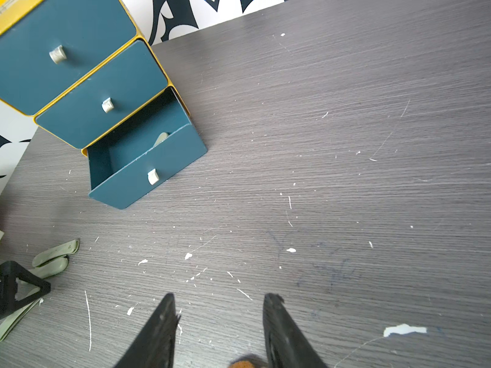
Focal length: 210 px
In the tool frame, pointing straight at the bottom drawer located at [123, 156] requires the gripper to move down.
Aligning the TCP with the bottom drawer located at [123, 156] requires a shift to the left.
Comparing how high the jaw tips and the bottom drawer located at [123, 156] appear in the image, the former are lower.
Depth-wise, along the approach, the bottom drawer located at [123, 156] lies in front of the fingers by 33 cm.
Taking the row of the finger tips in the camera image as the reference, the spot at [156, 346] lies below it.
